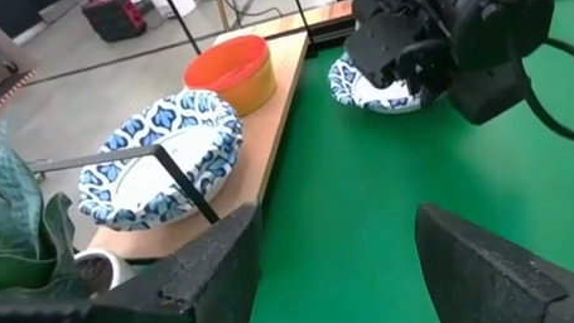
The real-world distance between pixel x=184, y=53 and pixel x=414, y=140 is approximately 3.01 m.
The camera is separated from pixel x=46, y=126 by 3.15 m.
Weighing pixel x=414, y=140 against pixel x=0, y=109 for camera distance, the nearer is pixel x=414, y=140.
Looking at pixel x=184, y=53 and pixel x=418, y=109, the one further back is pixel x=184, y=53.
